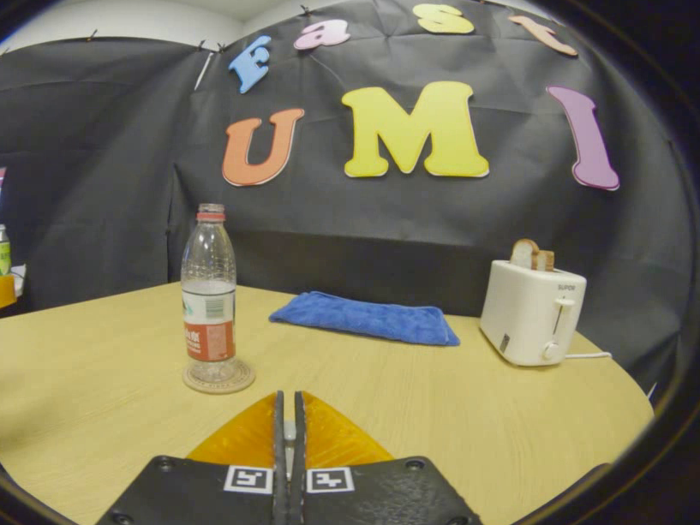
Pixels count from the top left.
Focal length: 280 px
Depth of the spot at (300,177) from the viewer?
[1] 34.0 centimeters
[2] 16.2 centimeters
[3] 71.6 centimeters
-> 3
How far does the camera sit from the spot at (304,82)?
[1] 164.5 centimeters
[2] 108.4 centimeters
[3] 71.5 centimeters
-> 3
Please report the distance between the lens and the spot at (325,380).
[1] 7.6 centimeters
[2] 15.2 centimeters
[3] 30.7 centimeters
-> 3
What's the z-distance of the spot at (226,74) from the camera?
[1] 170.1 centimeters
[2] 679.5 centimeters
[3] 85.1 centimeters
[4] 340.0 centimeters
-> 3
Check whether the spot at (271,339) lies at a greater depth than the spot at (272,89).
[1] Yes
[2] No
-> 2
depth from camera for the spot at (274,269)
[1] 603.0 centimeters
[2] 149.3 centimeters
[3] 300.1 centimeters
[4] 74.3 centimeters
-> 4
